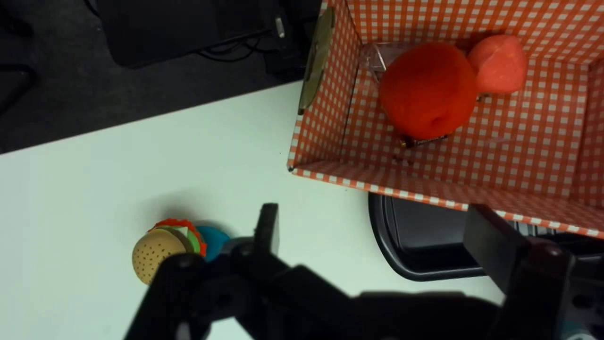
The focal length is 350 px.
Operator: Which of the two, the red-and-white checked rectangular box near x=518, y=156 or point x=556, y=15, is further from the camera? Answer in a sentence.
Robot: Of the pair the red-and-white checked rectangular box near x=518, y=156 and point x=556, y=15, the one farther out is the red-and-white checked rectangular box near x=518, y=156.
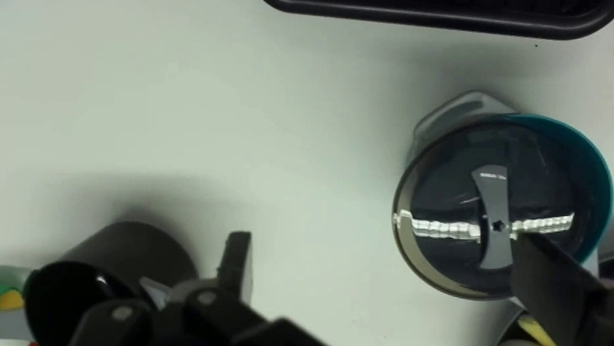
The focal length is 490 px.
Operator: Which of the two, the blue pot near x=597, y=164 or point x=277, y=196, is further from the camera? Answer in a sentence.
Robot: Of the pair the blue pot near x=597, y=164 and point x=277, y=196, the one farther out is point x=277, y=196.
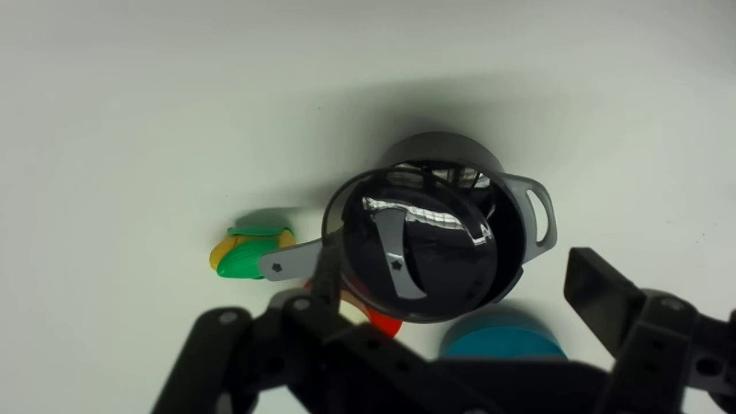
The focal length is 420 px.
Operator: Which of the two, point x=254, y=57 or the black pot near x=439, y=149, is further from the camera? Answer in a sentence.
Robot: Of the pair point x=254, y=57 and the black pot near x=439, y=149, the one farther out is point x=254, y=57.
